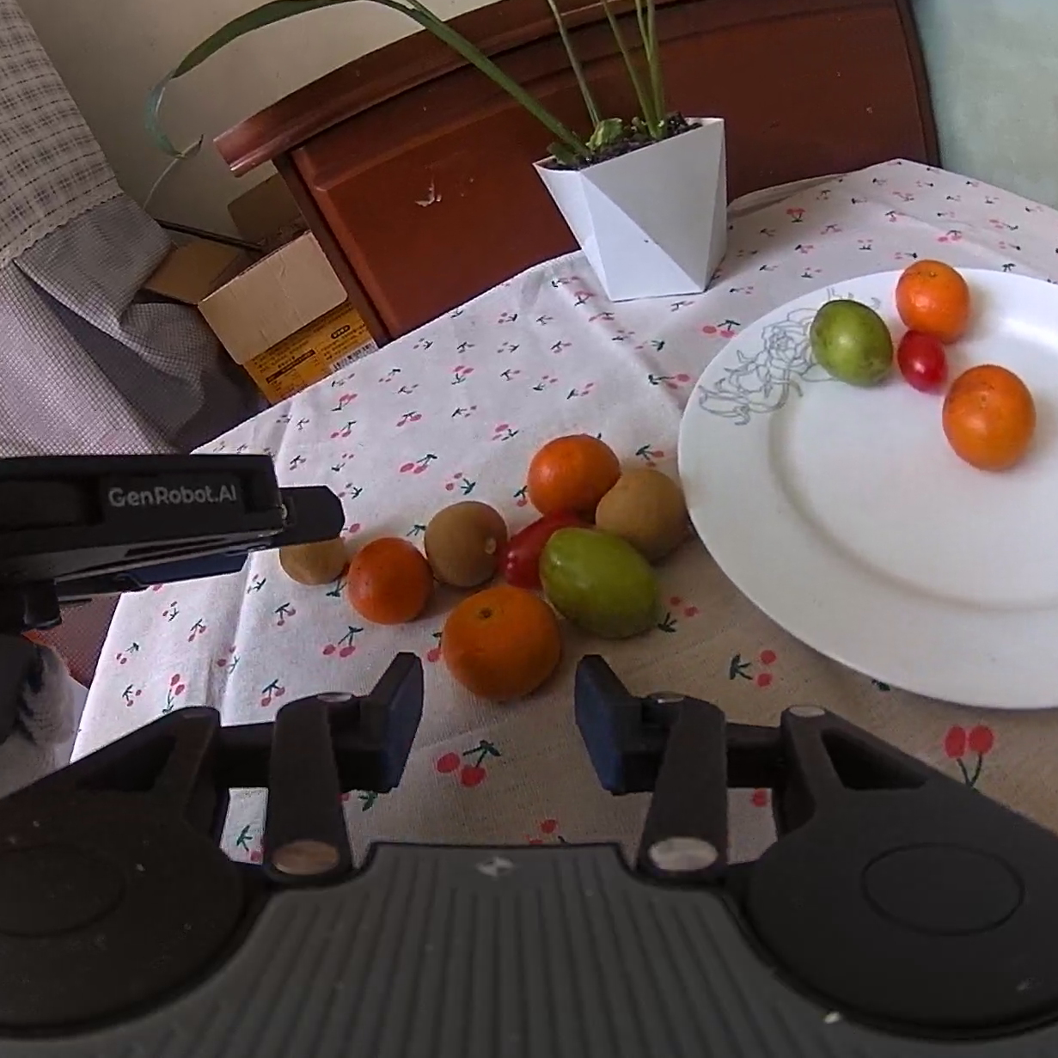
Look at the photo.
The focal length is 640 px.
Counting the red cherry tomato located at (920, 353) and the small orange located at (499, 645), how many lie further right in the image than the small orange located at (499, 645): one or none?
one
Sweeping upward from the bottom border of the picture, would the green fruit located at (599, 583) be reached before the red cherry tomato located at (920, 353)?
yes
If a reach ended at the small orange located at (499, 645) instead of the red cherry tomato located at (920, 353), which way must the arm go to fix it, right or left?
right
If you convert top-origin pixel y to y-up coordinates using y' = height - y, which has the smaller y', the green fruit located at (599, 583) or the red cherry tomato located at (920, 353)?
the green fruit
